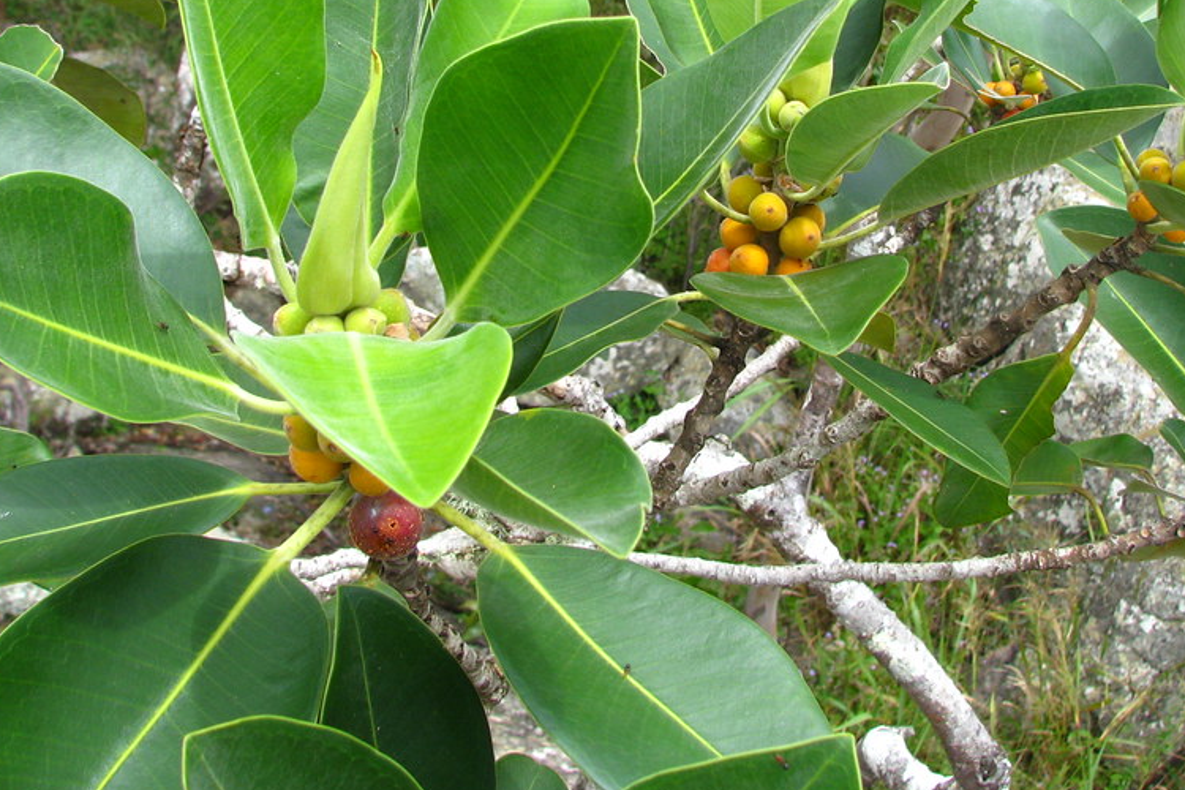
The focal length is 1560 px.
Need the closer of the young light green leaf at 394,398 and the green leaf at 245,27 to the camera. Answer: The young light green leaf.
